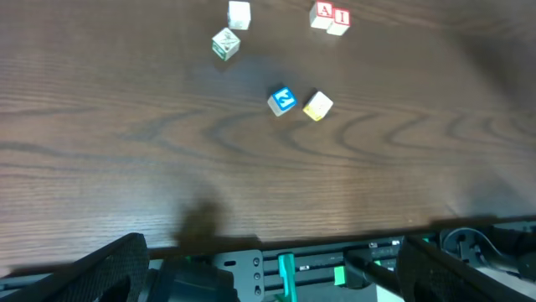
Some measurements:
| the plain pale block at (x=321, y=13) left/right from fingers | 8 cm right. |
| claw tip to the cube at (x=281, y=101) distance | 33 cm. |
| vertical gripper jog to the plain pale block at (x=321, y=13) in wrist frame | 8 cm up. |
